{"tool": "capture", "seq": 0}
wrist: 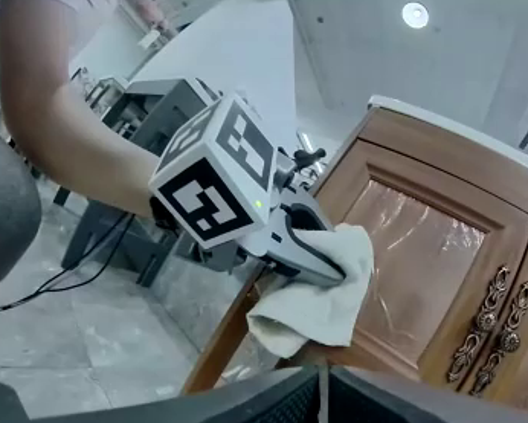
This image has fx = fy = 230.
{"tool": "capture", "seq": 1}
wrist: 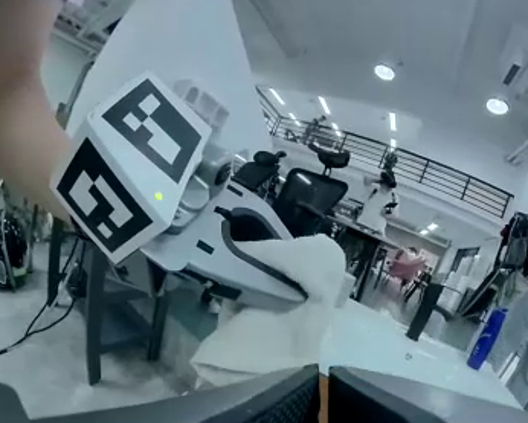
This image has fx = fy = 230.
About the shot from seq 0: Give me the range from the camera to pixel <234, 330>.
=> 32.1 centimetres
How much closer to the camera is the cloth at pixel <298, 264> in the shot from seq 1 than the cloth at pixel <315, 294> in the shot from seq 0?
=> 4.4 centimetres
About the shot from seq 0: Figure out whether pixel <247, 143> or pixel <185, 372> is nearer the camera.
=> pixel <247, 143>
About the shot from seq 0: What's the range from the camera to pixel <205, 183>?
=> 14.6 centimetres
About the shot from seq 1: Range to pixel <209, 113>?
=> 414.3 centimetres
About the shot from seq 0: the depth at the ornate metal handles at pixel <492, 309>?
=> 14.9 centimetres
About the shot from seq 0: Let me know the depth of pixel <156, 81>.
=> 98.0 centimetres
